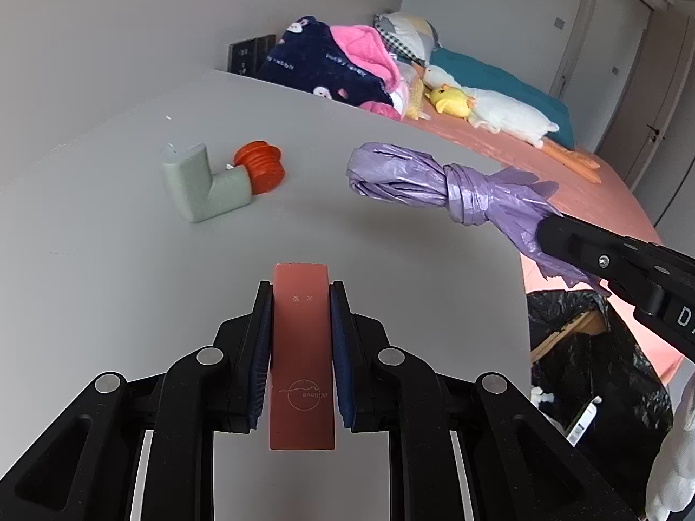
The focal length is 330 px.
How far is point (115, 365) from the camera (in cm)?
15.5
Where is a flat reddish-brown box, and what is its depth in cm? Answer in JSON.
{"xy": [302, 362], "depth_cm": 9.8}
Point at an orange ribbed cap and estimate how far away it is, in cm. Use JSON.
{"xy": [261, 164], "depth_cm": 26.7}
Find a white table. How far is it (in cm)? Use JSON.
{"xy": [85, 264], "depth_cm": 20.0}
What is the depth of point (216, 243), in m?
0.239
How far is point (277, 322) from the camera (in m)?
0.104
